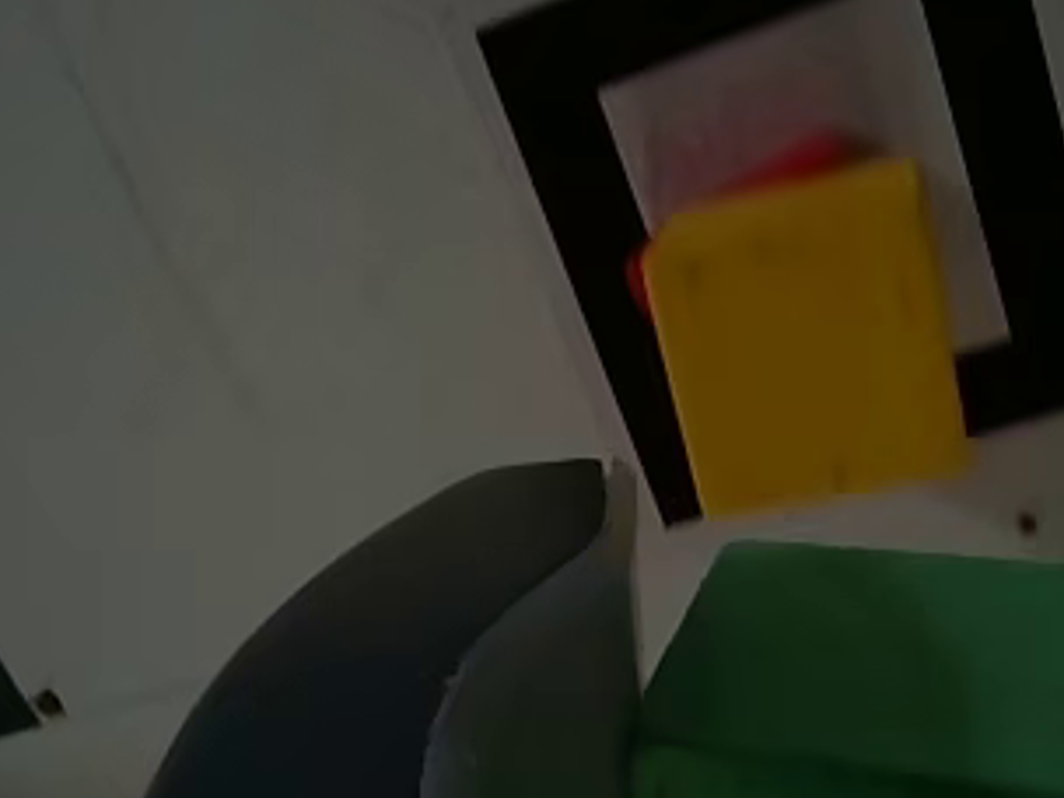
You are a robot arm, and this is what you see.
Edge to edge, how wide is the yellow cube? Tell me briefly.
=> I'd put it at 47 mm.
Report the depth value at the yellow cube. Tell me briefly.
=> Depth: 227 mm.
